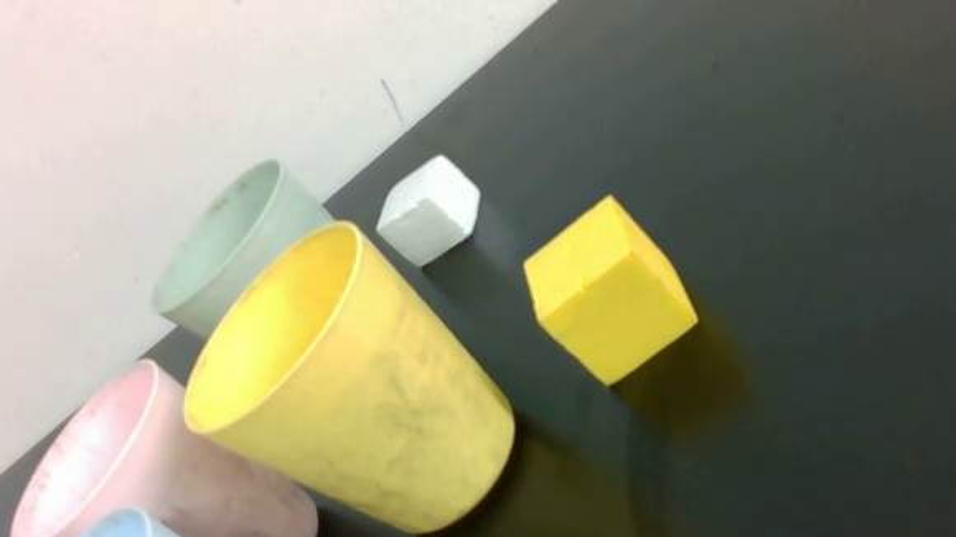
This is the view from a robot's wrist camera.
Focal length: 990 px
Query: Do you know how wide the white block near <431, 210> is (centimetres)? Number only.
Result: 4.7
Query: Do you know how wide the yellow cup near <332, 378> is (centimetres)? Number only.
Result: 6.7
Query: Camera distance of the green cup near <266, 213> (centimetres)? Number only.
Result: 37.5
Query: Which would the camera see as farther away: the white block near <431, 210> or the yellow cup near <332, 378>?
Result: white block
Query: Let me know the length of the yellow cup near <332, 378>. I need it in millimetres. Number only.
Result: 103
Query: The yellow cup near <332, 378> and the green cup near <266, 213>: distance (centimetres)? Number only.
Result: 12.5
